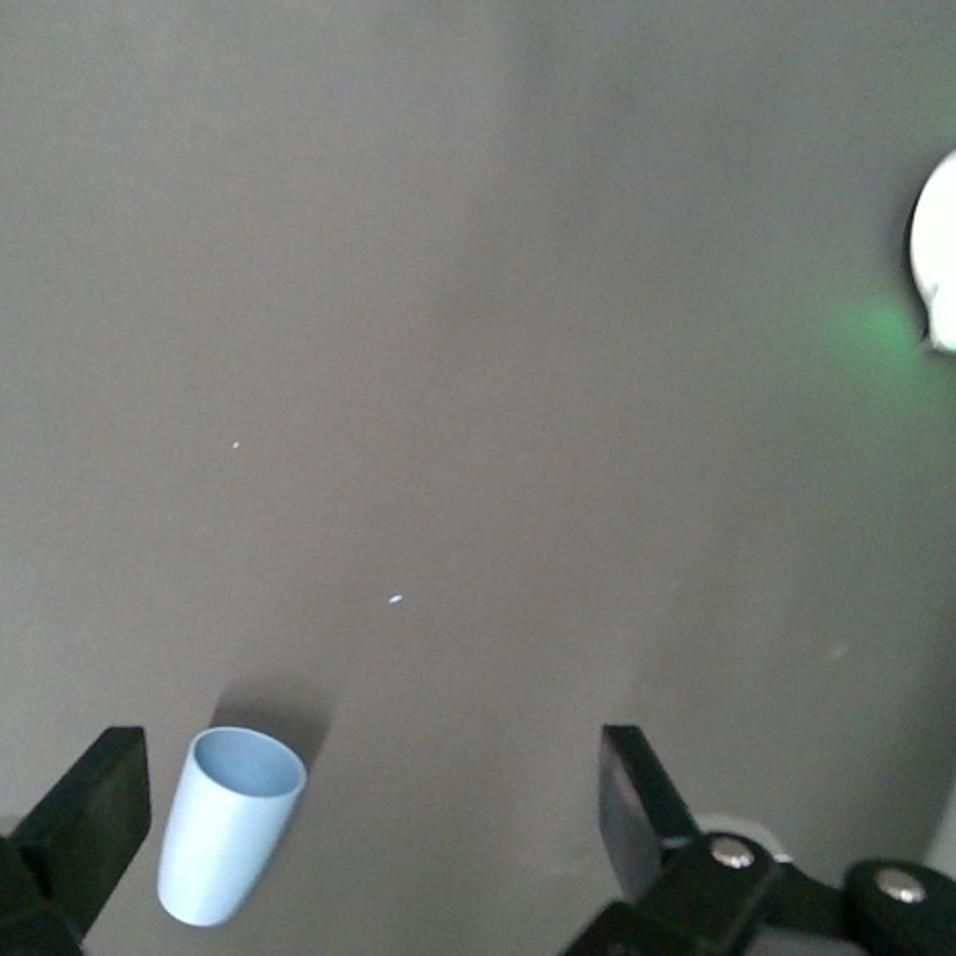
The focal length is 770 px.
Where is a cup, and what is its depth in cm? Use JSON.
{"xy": [241, 807], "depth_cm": 46.8}
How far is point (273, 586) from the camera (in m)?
0.533
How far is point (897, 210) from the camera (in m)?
0.617
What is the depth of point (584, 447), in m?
0.575
